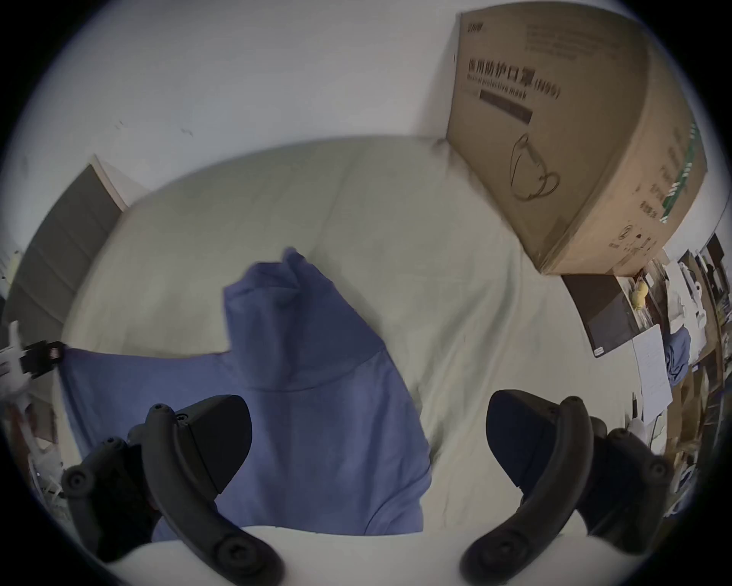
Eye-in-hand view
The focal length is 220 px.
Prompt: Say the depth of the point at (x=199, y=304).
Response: 0.274 m

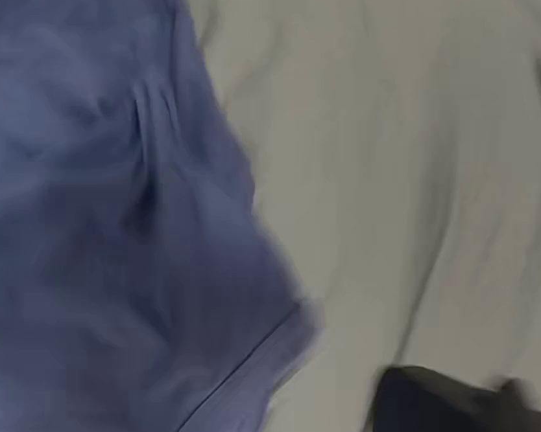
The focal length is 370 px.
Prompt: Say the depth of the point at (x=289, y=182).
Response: 0.199 m

